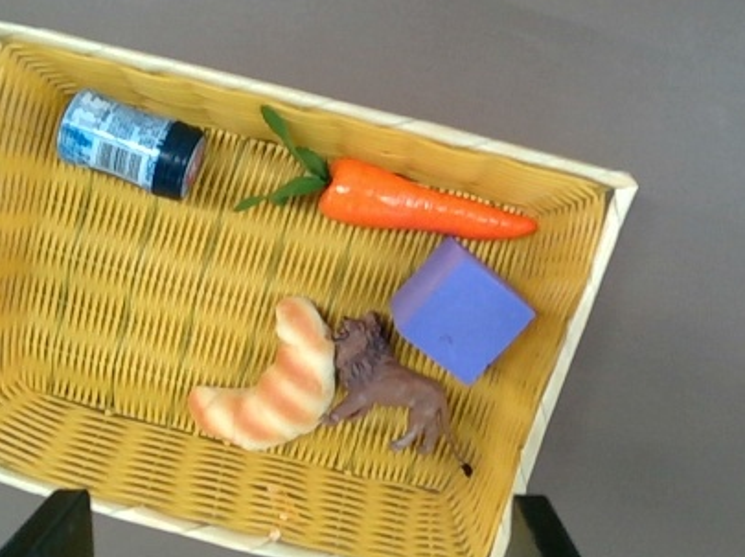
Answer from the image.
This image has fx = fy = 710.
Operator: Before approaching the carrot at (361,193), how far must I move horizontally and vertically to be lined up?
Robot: 17 mm right and 62 mm up
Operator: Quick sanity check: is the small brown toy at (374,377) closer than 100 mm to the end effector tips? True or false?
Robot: false
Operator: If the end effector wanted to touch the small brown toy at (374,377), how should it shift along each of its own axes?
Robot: 26 mm right, 59 mm down and 301 mm forward
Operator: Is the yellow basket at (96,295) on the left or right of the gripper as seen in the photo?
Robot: left
